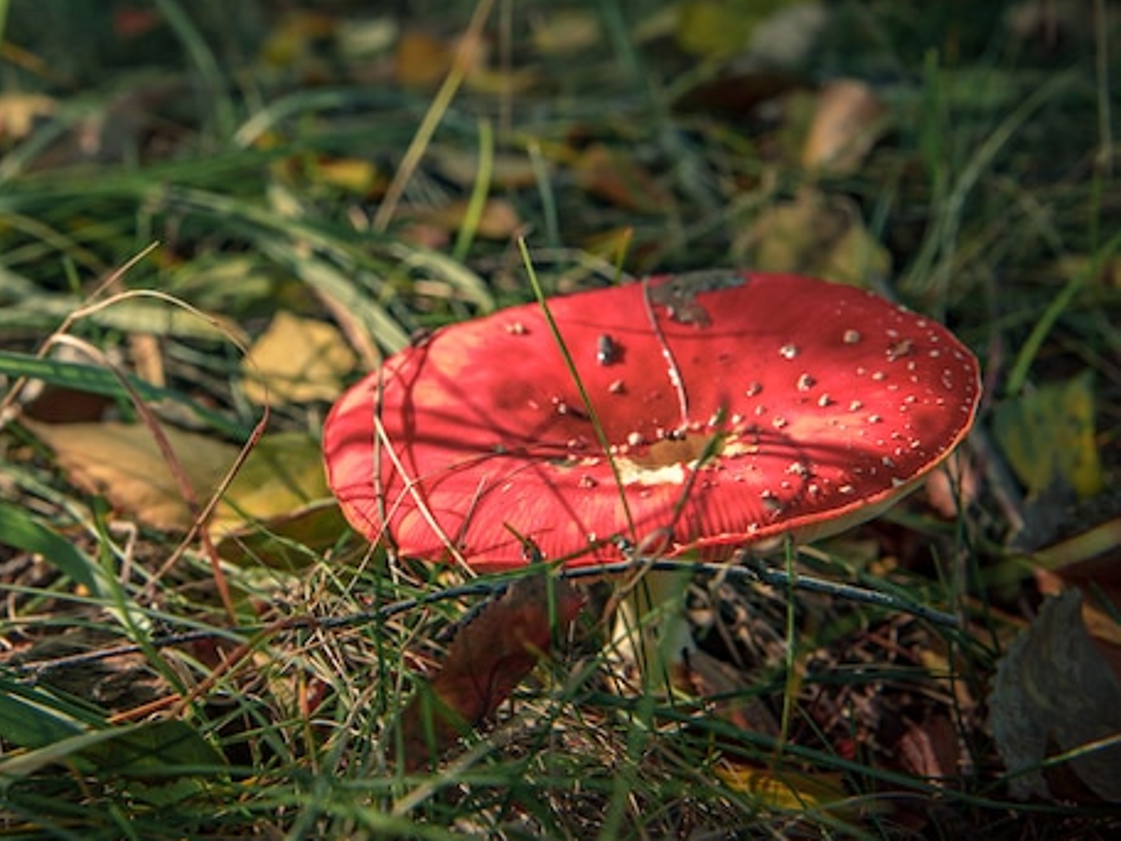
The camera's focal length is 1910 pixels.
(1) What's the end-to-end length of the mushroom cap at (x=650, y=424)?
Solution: My estimate is 0.143 metres.
